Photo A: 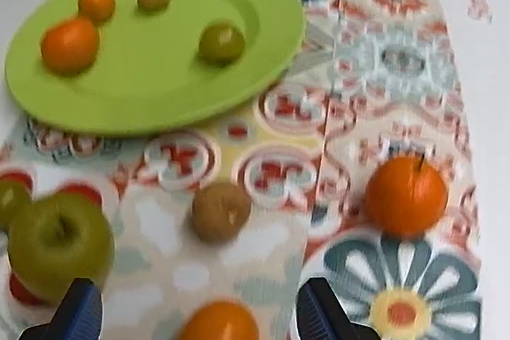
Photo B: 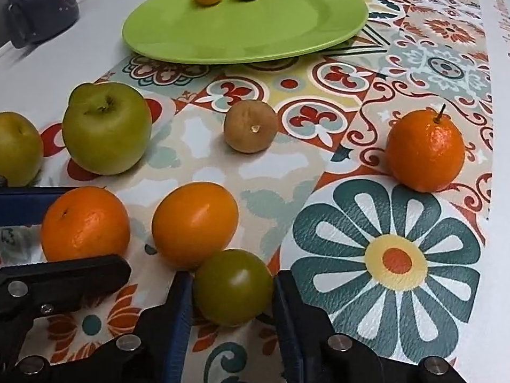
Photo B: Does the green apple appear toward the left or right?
left
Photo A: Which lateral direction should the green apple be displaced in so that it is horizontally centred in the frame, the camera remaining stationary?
right
